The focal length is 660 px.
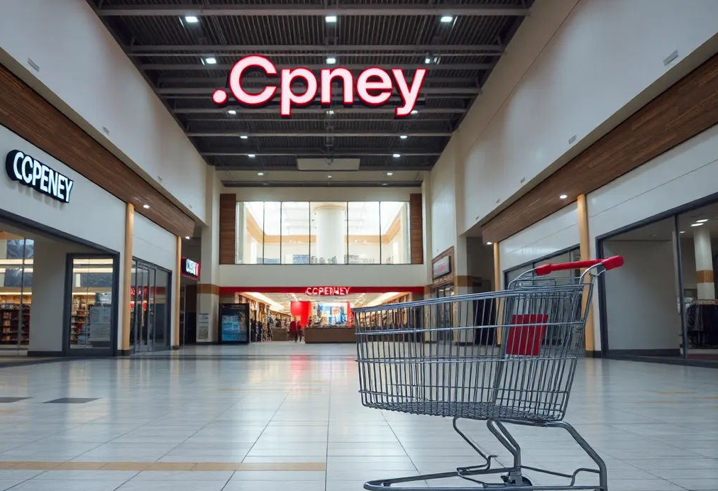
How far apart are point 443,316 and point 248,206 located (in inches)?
1072

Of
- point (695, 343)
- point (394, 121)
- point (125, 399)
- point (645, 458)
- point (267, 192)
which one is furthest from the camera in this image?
point (267, 192)

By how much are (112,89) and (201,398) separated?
9.40 meters

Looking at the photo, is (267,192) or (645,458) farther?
(267,192)

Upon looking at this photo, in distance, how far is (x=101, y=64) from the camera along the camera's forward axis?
13.0 m

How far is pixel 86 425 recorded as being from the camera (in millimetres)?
4642

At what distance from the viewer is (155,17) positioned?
13959 mm

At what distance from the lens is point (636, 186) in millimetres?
11375

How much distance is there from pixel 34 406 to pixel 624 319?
10948 mm

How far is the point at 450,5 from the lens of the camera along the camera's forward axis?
13.3 metres

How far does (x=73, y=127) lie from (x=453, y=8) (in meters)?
7.69

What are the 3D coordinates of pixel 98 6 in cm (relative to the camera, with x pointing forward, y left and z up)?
(1283, 511, 469)

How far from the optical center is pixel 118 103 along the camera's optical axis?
1413 cm

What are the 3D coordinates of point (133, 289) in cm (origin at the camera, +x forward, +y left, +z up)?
(1719, 589, -114)

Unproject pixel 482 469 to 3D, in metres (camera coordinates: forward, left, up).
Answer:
(2.77, -0.51, -0.92)

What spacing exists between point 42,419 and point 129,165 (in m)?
11.6

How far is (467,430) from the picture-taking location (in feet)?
14.8

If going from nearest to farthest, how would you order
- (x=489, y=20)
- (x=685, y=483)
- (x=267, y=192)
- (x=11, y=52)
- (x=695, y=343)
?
(x=685, y=483)
(x=11, y=52)
(x=695, y=343)
(x=489, y=20)
(x=267, y=192)

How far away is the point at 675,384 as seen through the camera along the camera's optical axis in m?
7.53

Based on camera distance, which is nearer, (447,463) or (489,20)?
(447,463)

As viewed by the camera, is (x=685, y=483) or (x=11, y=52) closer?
(x=685, y=483)

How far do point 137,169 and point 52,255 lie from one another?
2817 millimetres

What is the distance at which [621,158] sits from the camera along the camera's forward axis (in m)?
11.5
